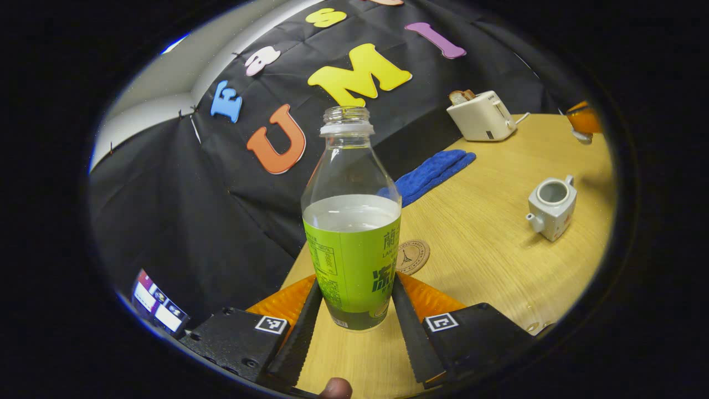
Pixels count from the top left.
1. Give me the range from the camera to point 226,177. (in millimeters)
699 millimeters
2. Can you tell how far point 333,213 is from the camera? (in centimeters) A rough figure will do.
9 centimeters
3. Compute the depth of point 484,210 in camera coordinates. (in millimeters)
233 millimeters
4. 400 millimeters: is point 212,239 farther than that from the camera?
yes
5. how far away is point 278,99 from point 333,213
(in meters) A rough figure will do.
0.75 meters
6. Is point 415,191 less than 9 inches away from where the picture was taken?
no
